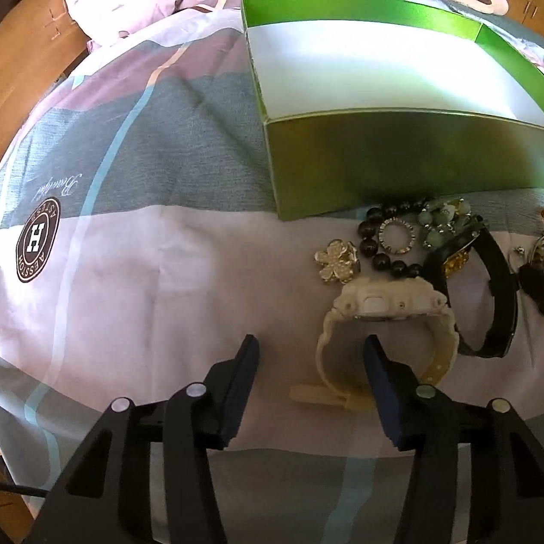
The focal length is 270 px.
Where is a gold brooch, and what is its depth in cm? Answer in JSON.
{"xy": [339, 261], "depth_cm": 12.9}
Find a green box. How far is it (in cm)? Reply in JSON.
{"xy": [384, 100], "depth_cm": 17.4}
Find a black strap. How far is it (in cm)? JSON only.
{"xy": [504, 282], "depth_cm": 12.1}
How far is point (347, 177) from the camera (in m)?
0.113
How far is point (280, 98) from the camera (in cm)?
17.1
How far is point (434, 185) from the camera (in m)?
0.133
